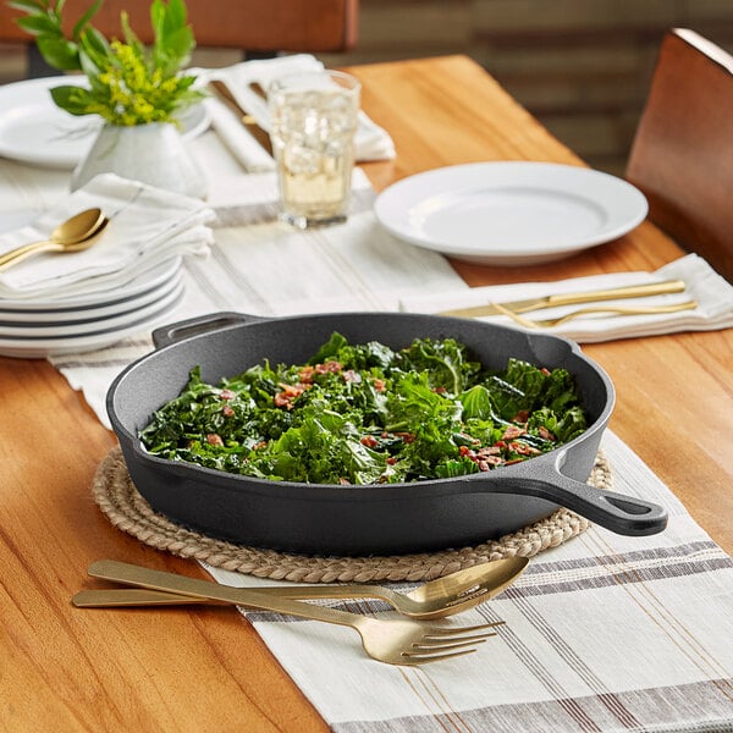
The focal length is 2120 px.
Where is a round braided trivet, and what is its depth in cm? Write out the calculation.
Location: (320, 568)
Endpoints: (108, 517), (580, 532)
Size in pixels = √((580 - 108)² + (532 - 517)²) = 472 px
True size ≈ 28.6 cm
Depth = focal length × true size / size in pixels = 2120 × 28.6 / 472 = 128.5 cm
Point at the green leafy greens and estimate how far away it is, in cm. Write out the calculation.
Location: (368, 414)
Endpoints: (141, 433), (580, 407)
Size in pixels = √((580 - 141)² + (433 - 407)²) = 440 px
True size ≈ 28.3 cm
Depth = focal length × true size / size in pixels = 2120 × 28.3 / 440 = 136.4 cm
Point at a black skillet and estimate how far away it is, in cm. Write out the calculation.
Location: (362, 503)
Endpoints: (113, 420), (665, 513)
Size in pixels = √((665 - 113)² + (513 - 420)²) = 560 px
True size ≈ 33.5 cm
Depth = focal length × true size / size in pixels = 2120 × 33.5 / 560 = 126.8 cm
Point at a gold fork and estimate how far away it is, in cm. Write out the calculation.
Location: (370, 629)
Endpoints: (92, 563), (473, 648)
Size in pixels = √((473 - 92)² + (648 - 563)²) = 390 px
True size ≈ 22.2 cm
Depth = focal length × true size / size in pixels = 2120 × 22.2 / 390 = 120.7 cm
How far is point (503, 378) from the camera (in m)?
1.427
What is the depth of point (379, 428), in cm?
135.6
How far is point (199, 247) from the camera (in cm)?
166.5
